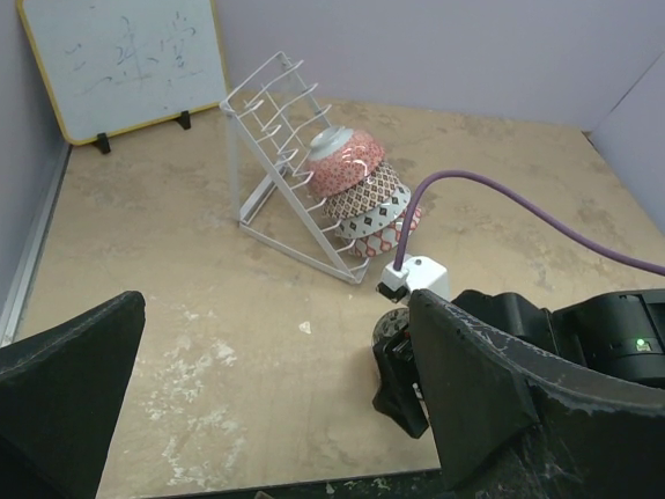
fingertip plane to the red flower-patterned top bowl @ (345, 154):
0.36 m
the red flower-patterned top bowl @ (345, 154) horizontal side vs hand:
Right
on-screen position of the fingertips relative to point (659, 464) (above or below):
Above
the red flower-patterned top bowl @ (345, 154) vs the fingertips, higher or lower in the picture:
Higher
